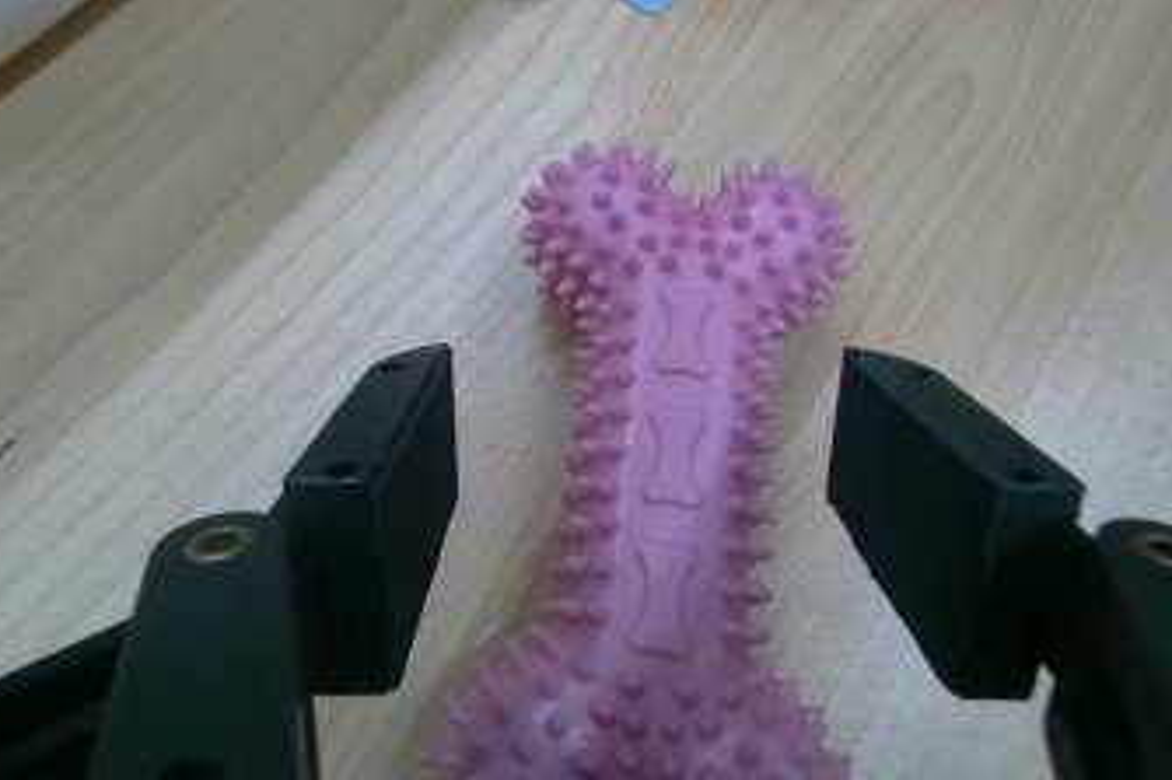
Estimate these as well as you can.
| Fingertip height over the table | 1.2 in |
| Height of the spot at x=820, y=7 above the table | 0.0 in |
